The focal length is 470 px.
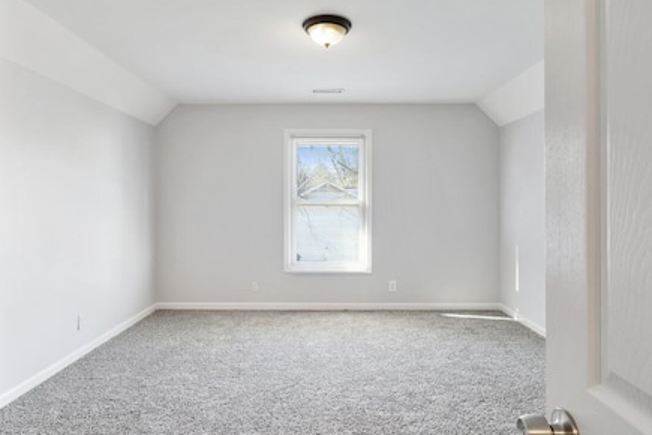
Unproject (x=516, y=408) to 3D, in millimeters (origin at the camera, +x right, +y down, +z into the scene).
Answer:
(1121, 1125, 2735)

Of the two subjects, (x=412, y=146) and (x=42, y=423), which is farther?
(x=412, y=146)

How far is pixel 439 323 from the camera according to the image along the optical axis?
15.5 feet

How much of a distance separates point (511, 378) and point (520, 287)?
174cm

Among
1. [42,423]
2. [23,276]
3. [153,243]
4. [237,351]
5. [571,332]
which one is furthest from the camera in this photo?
[153,243]

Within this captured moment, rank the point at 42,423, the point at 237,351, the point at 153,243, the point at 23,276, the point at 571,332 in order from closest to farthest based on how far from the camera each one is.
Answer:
the point at 571,332, the point at 42,423, the point at 23,276, the point at 237,351, the point at 153,243

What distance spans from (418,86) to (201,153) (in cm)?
249

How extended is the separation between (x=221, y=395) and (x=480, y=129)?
13.0 ft

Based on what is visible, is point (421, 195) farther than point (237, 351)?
Yes

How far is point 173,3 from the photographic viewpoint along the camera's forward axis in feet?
8.70

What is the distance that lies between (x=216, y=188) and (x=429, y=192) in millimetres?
2416

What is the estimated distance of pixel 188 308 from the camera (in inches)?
208

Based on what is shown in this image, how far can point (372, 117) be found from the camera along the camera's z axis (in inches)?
208

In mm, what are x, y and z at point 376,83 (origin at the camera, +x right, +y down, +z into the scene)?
(481, -1269, 4402)

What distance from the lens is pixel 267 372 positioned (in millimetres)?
3342

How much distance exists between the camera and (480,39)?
3255 millimetres

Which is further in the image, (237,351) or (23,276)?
(237,351)

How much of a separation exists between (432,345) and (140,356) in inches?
95.1

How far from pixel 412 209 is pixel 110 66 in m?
3.32

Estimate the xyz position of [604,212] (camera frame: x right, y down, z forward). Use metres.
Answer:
(0.34, -0.01, 0.56)

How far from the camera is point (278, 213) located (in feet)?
17.4

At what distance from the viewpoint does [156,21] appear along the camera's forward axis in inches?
115

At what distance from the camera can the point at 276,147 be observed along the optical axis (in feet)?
17.3
